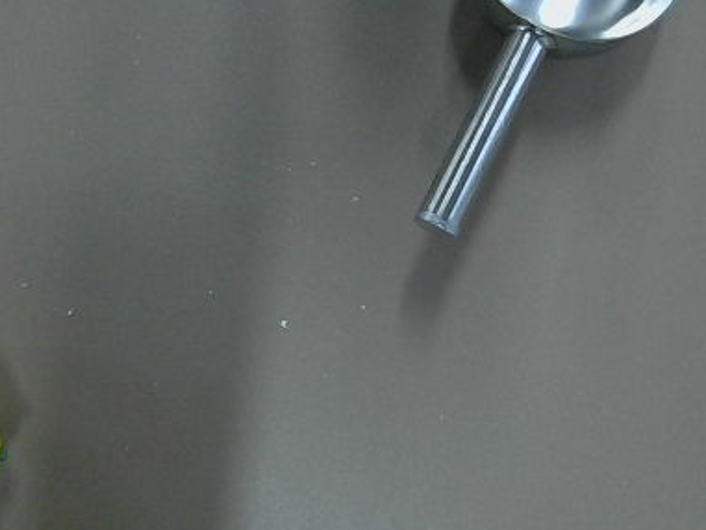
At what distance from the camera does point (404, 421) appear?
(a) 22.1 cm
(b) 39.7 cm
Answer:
(b) 39.7 cm
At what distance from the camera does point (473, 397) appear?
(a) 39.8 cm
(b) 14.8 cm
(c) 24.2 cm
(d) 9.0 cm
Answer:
(a) 39.8 cm
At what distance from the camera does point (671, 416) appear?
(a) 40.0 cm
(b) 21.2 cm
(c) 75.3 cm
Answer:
(a) 40.0 cm
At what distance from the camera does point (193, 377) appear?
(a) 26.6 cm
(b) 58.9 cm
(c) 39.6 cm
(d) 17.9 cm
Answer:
(c) 39.6 cm
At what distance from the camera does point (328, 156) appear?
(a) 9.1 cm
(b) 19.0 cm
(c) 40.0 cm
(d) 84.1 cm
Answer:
(c) 40.0 cm
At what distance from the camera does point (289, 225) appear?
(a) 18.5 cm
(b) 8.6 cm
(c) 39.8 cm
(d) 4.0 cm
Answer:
(c) 39.8 cm
